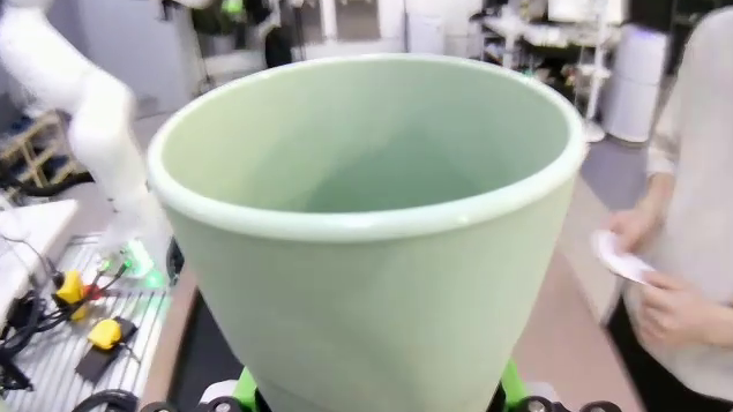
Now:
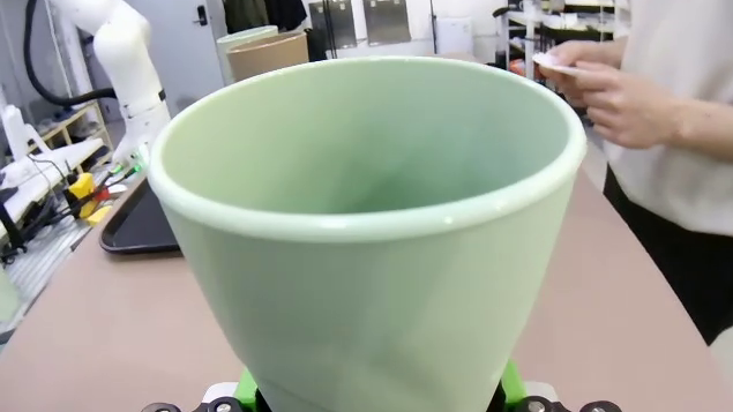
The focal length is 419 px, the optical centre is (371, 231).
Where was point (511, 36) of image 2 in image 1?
[487, 43]
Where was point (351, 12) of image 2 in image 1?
[321, 9]
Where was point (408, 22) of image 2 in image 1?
[379, 20]
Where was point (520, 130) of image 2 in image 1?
on the gripper
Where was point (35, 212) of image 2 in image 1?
[21, 315]
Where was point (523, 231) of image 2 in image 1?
on the gripper
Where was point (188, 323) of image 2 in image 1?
out of view
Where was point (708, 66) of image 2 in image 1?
out of view
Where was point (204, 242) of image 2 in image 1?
on the gripper
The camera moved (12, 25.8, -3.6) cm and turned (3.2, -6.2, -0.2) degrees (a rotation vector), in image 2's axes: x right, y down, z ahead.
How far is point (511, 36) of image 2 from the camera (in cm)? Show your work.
Same point in image 1: (487, 43)
Lens distortion: too large to triangulate
Depth ≈ 311.2 cm
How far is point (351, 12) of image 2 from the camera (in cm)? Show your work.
Same point in image 1: (321, 9)
Lens distortion: too large to triangulate
Depth ≈ 374.6 cm
